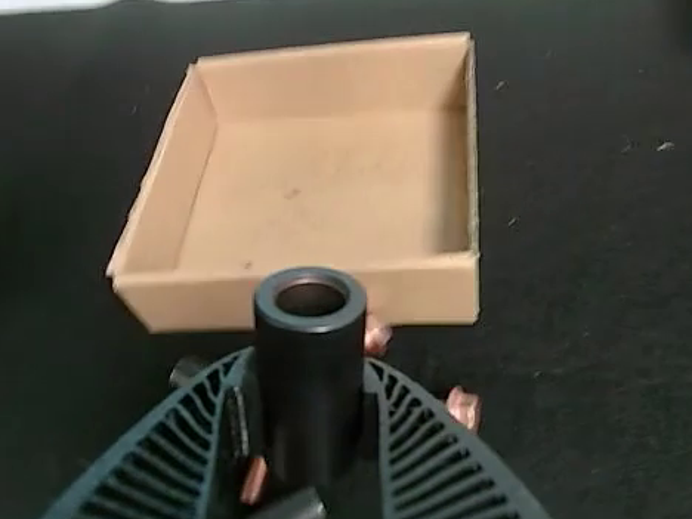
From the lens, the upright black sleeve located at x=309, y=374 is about 0.116 metres away.
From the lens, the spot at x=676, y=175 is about 0.331 metres away.
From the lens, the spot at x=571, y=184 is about 0.340 metres away.
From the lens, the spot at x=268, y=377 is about 0.120 metres away.
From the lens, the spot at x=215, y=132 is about 0.407 metres away.
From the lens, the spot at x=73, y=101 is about 0.476 metres away.
